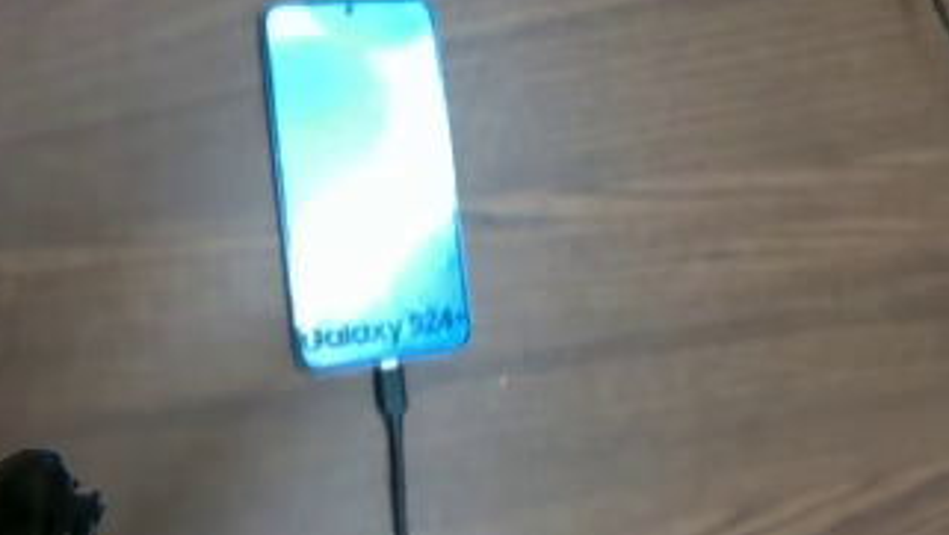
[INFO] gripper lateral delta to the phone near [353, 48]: Left by 3.3 inches
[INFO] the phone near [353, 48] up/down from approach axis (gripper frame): Down by 2.5 inches
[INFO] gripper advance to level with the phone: 12.8 inches
